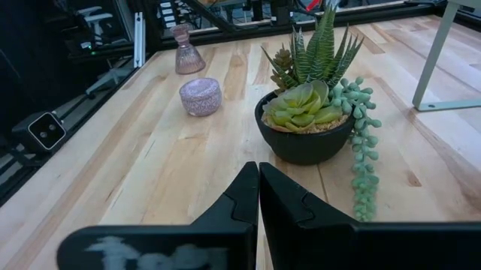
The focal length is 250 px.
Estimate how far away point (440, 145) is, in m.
0.258
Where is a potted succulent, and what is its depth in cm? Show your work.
Position in the image: (311, 115)
Endpoints: (262, 133), (375, 107)
Apparent size = √((375 − 262)² + (133 − 107)²) = 116 px
Physical size ≈ 10.7 cm
Distance from the camera = focal length × physical size / apparent size = 250 × 10.7 / 116 = 23.1 cm
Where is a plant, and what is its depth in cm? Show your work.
Position in the image: (294, 111)
Endpoints: (266, 119), (327, 99)
Apparent size = √((327 − 266)² + (119 − 99)²) = 64 px
Physical size ≈ 5.8 cm
Distance from the camera = focal length × physical size / apparent size = 250 × 5.8 / 64 = 22.7 cm
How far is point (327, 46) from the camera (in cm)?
24.2
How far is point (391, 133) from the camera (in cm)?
28.3
